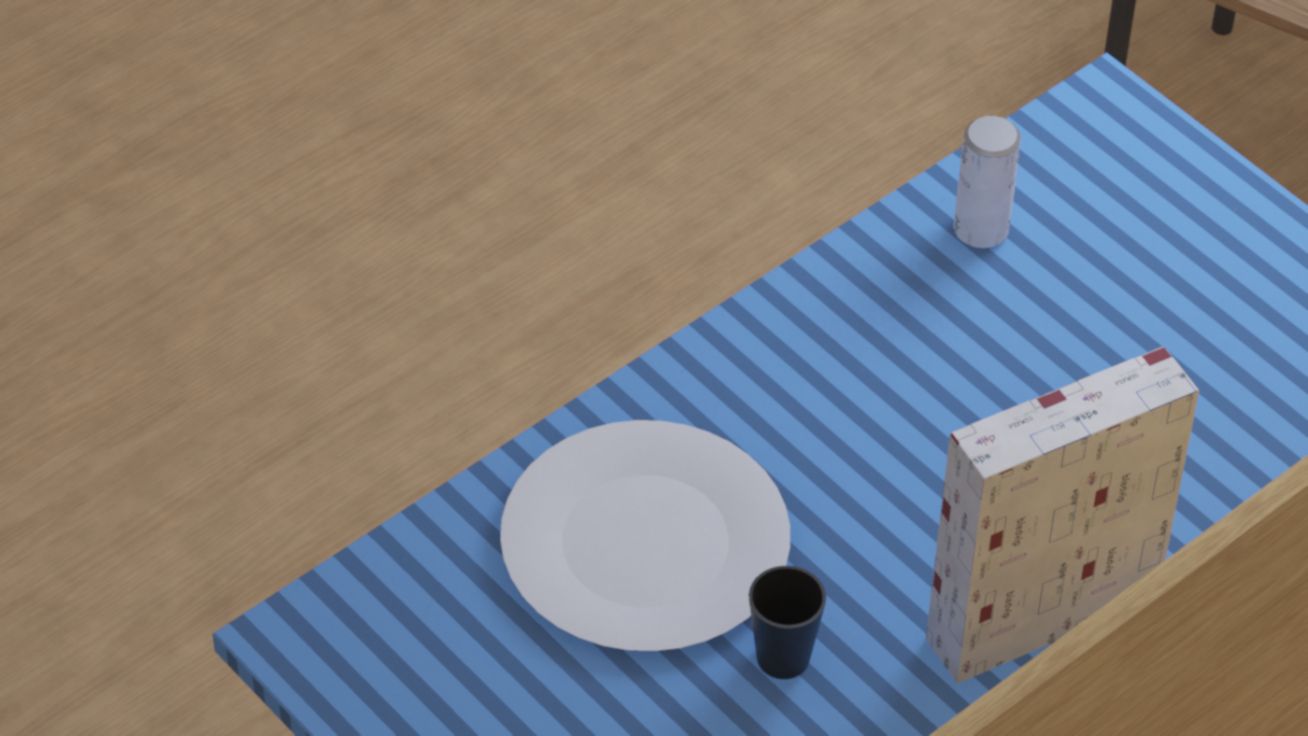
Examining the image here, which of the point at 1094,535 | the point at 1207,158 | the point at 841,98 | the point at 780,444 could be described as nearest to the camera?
the point at 1094,535

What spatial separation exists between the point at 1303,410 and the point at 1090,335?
0.684 ft

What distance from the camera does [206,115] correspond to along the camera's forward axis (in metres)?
4.629

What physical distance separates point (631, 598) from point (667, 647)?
0.229 feet

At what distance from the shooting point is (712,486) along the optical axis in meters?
3.263

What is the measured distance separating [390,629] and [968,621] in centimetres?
50.4

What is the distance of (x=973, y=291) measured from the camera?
11.239 ft

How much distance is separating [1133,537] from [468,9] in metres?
1.883

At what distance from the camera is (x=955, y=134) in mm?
4624

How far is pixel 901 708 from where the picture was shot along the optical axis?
122.80 inches

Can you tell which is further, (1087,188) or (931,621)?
(1087,188)

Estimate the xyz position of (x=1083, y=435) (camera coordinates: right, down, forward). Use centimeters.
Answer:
(34.8, 5.5, 294.7)

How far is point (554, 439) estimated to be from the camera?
130.11 inches

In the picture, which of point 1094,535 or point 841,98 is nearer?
point 1094,535

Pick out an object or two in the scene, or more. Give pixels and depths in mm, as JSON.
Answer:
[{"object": "can", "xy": [987, 181], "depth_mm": 3385}, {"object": "plate", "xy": [643, 534], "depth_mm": 3231}]

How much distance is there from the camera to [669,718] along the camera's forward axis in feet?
10.201

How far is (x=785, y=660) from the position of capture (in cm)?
311.0

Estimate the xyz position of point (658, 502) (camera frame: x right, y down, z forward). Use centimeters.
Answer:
(0.4, 12.0, 325.5)
